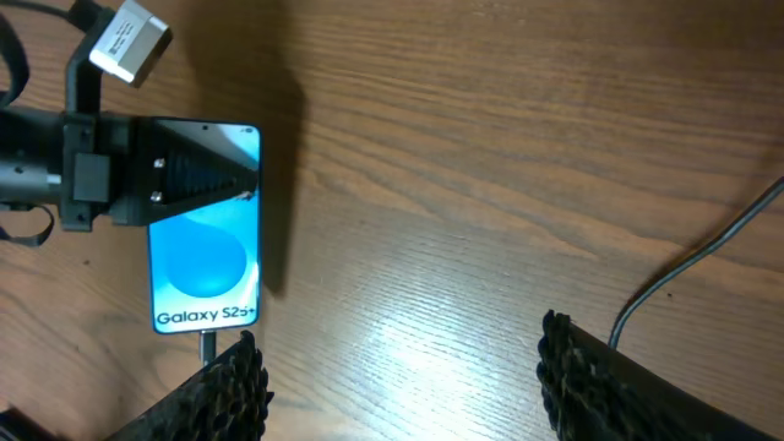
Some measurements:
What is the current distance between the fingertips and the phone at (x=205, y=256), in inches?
9 inches.
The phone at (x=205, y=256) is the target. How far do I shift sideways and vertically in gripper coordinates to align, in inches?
5 inches to the left, then 3 inches down.
